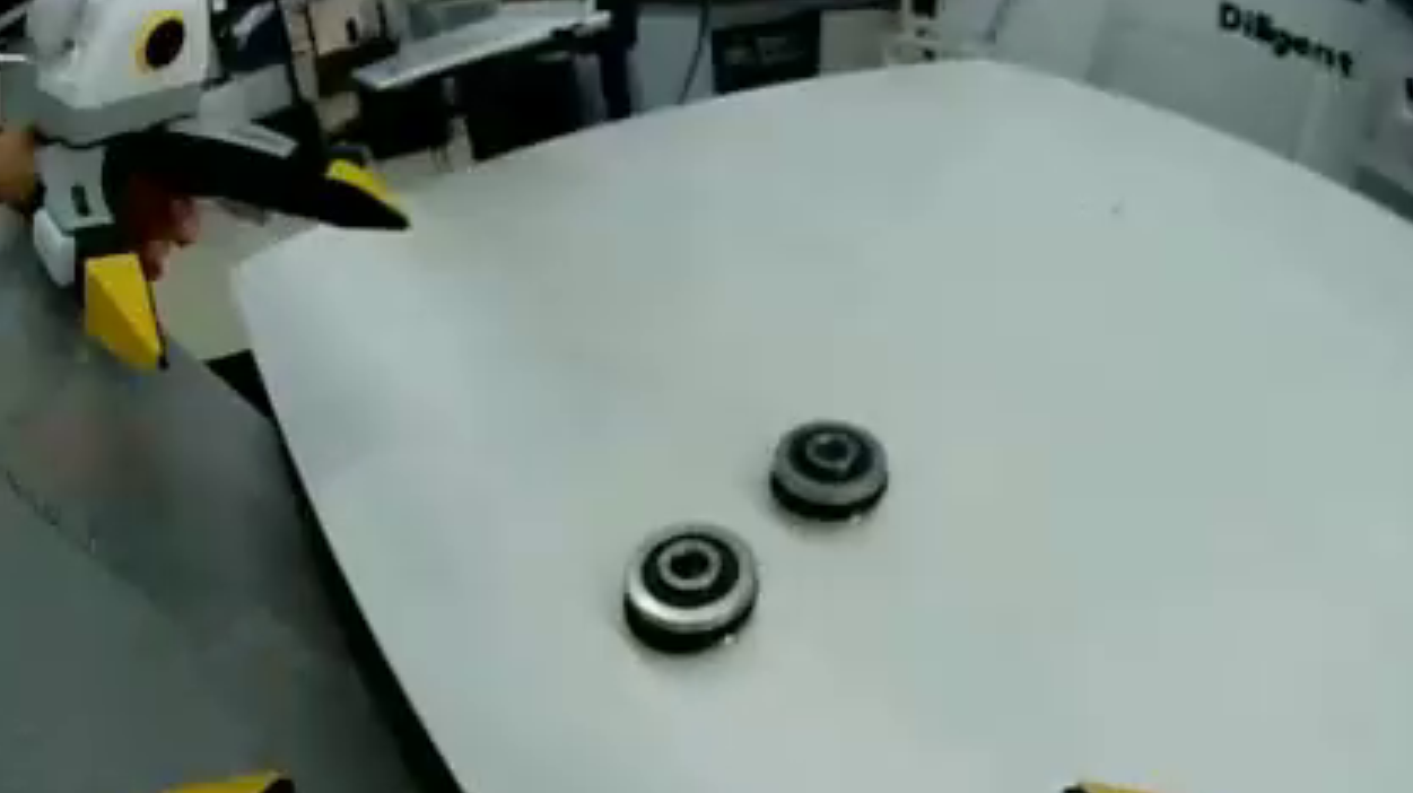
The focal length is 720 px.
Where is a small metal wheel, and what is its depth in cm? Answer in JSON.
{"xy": [689, 577], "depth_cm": 22.0}
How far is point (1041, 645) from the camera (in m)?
0.20
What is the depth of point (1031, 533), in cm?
23.5
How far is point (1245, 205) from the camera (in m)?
0.49
